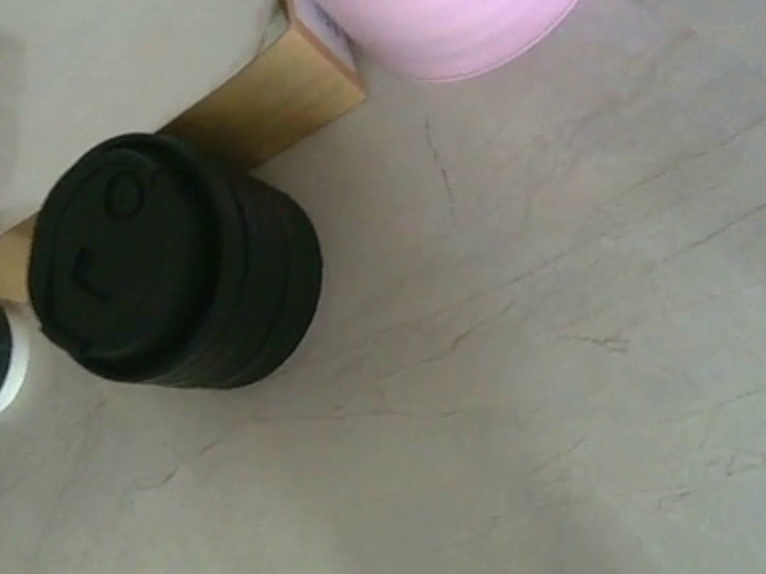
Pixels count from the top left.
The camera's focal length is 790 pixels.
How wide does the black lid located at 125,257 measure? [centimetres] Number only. 7.8
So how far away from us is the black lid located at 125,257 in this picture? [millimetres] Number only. 266
